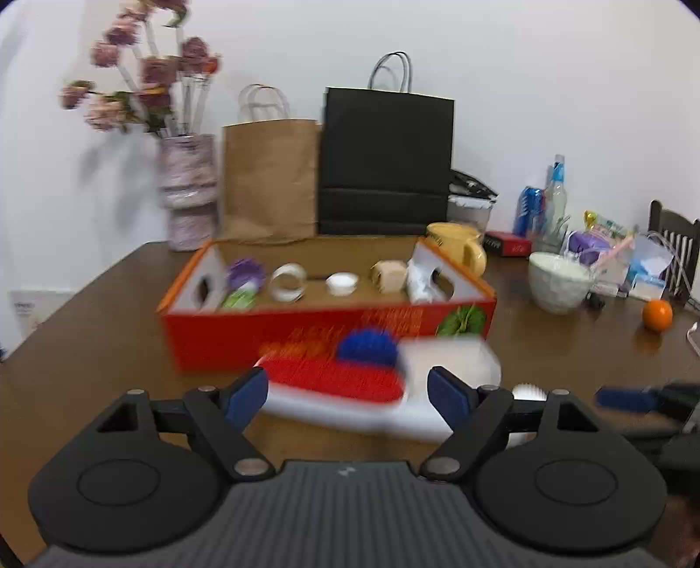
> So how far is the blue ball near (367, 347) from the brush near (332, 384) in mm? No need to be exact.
46 millimetres
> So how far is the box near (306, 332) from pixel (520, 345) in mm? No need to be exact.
262 millimetres
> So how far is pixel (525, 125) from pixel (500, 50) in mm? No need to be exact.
206 millimetres
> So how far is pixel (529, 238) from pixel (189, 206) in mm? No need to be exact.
755 millimetres
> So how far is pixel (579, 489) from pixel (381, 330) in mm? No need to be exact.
245 millimetres
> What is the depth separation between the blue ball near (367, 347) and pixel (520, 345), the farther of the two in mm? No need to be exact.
85 millimetres
